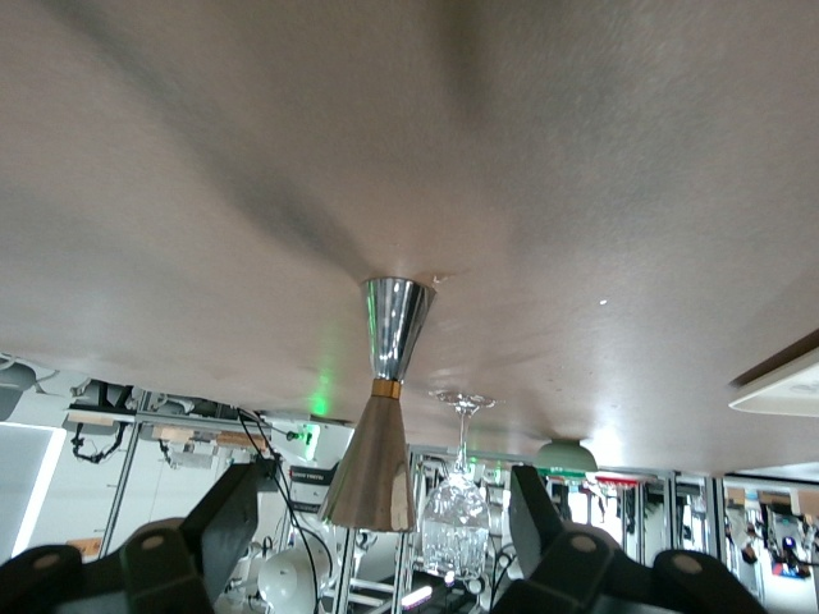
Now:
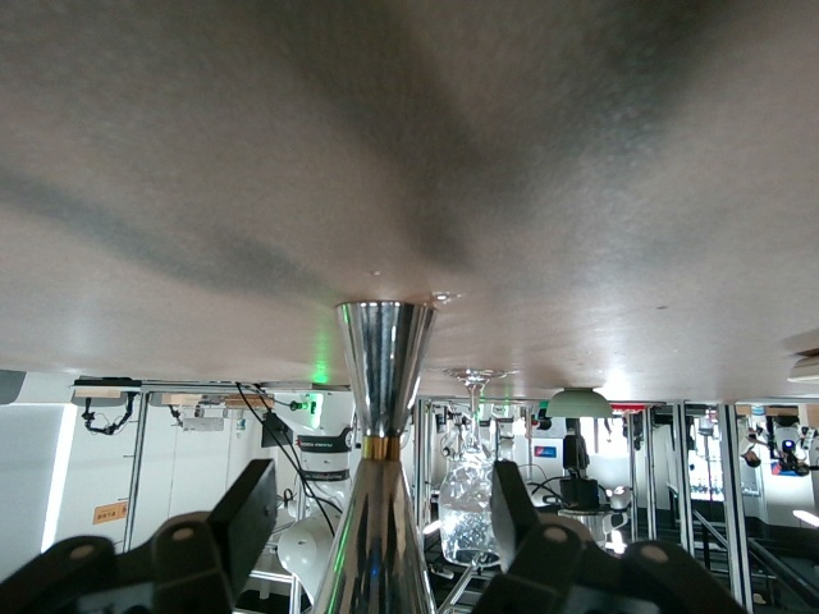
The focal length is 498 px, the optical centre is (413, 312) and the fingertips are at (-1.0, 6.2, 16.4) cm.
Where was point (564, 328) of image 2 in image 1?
[551, 331]
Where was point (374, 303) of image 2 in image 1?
[390, 279]
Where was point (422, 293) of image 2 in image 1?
[430, 271]
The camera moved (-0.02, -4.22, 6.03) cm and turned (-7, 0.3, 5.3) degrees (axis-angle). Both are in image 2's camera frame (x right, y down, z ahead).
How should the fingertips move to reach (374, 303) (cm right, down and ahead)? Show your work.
In image 1: (390, 279)
Lens distortion: small
Corrected for the turn = (390, 279) rotated by (7, -0.3, -5.3) degrees = (381, 220)
Disparity in y = 220 − 303 = -83 px
Pixels from centre = 220 − 312 = -92 px
Depth = (focal length × move down − pixels from centre × move ahead) ÷ disparity = (498 × (-4.22) − (-92) × 6.03) ÷ (-83) = (-2101.56 − (-554.76)) ÷ (-83) = -1546.8 ÷ (-83) = 18.6 cm
Right of the camera = (x − centre x) × depth ÷ focal length = (374 − 413) × 18.6 ÷ 498 = -1.5 cm
Down from the camera = (y − centre y) × depth ÷ focal length = (303 − 312) × 18.6 ÷ 498 = -0.3 cm
From the fingertips = (right, down, depth) − fingertips = (-1.5, -0.3, 18.6) − (-1.0, 6.2, 16.4) = (-0.5, -6.5, 2.2) cm
Between the fingers? no
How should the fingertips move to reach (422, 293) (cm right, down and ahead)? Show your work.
In image 1: (430, 271)
Lens distortion: small
Corrected for the turn = (430, 271) rotated by (7, -0.3, -5.3) degrees = (421, 208)
Disparity in y = 208 − 293 = -85 px
Pixels from centre = 208 − 312 = -104 px
Depth = (focal length × move down − pixels from centre × move ahead) ÷ disparity = (498 × (-4.22) − (-104) × 6.03) ÷ (-85) = (-2101.56 − (-627.12)) ÷ (-85) = -1474.44 ÷ (-85) = 17.3 cm
Right of the camera = (x − centre x) × depth ÷ focal length = (422 − 413) × 17.3 ÷ 498 = 0.3 cm
Down from the camera = (y − centre y) × depth ÷ focal length = (293 − 312) × 17.3 ÷ 498 = -0.7 cm
From the fingertips = (right, down, depth) − fingertips = (0.3, -0.7, 17.3) − (-1.0, 6.2, 16.4) = (1.3, -6.9, 0.9) cm
Between the fingers? no
